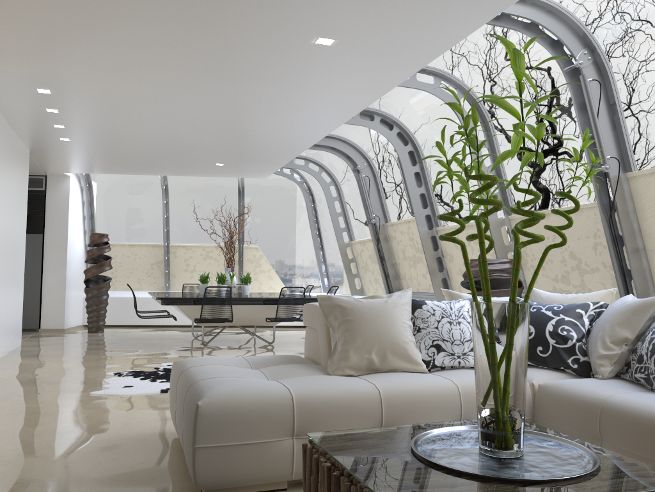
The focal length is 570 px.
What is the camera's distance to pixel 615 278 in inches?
201

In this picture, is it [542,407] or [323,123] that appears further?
[323,123]

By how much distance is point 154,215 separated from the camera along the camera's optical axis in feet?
38.8

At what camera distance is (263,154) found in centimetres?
863

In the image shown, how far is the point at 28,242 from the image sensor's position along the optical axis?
1050cm

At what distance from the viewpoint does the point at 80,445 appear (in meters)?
3.41

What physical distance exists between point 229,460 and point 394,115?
18.8 feet

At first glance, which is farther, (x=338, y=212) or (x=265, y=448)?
(x=338, y=212)

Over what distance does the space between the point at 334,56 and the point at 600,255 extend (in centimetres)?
298

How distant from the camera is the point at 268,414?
8.66 feet

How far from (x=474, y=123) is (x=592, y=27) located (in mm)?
3266

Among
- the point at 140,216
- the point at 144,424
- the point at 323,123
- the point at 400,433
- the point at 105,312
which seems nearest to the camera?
the point at 400,433

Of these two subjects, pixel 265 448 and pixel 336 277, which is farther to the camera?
pixel 336 277

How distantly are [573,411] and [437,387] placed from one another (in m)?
0.68

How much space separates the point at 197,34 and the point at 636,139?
142 inches

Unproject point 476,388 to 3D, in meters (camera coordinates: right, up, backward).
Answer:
(0.52, -0.50, -1.98)

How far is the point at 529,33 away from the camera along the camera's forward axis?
180 inches

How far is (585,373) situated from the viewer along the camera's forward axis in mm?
3280

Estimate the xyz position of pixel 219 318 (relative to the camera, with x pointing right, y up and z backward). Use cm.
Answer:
(-141, -94, -736)

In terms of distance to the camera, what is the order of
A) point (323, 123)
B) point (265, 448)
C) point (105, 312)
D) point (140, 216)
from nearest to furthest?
point (265, 448) → point (323, 123) → point (105, 312) → point (140, 216)

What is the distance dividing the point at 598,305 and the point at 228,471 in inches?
96.4

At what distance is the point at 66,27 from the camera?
4310 millimetres

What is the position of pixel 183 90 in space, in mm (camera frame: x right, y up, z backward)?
(-1446, 1569, -5713)
